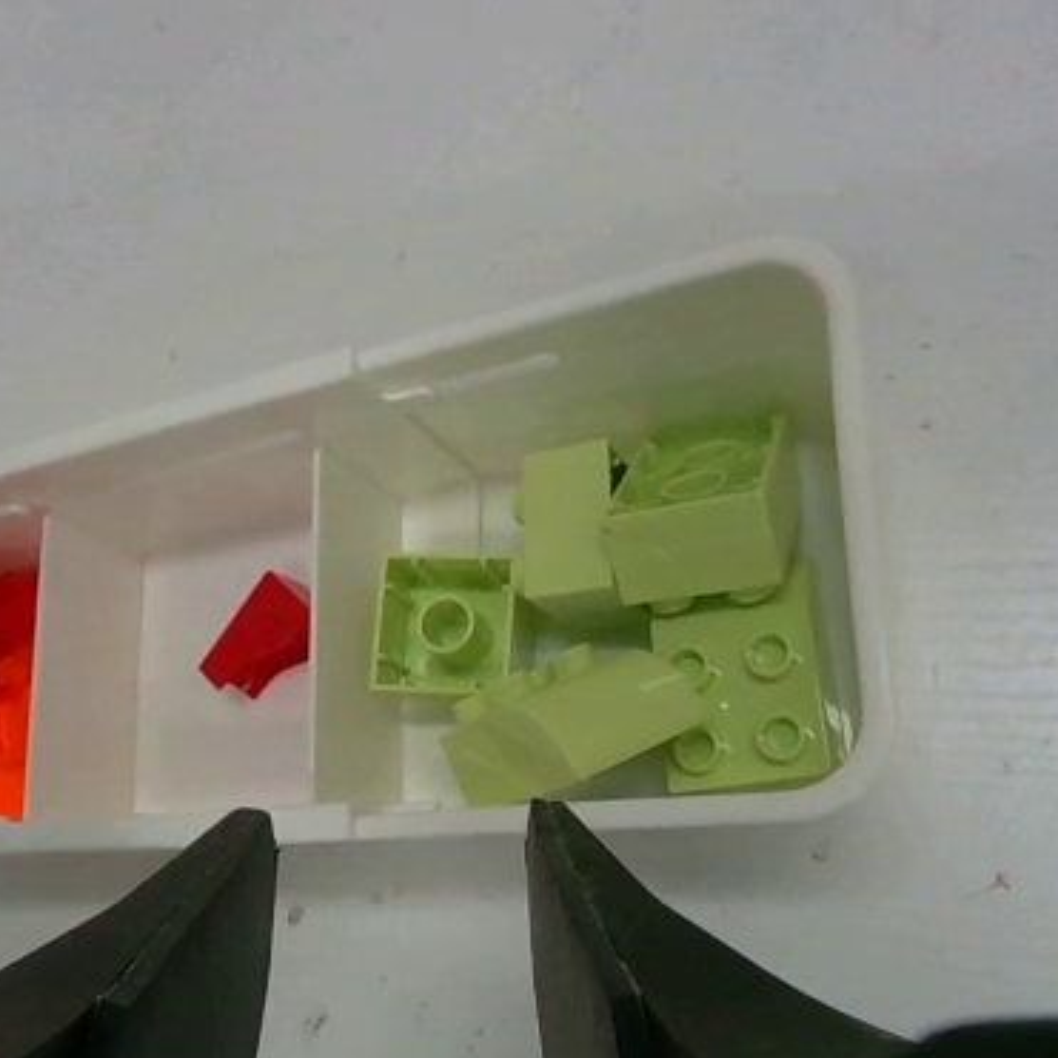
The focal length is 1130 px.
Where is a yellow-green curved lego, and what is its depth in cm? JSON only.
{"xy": [563, 720], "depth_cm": 20.1}
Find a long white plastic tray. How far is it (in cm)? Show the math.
Position in the image: (315, 469)
Endpoints: (288, 368), (323, 840)
Apparent span = sqrt((323 - 288)**2 + (840 - 368)**2) = 473 px
Real span ~ 9.8 cm
Depth = focal length * real span / apparent span = 1130 * 9.8 / 473 = 23.4 cm
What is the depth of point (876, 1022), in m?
0.215
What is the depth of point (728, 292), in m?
0.198
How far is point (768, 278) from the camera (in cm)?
19.2
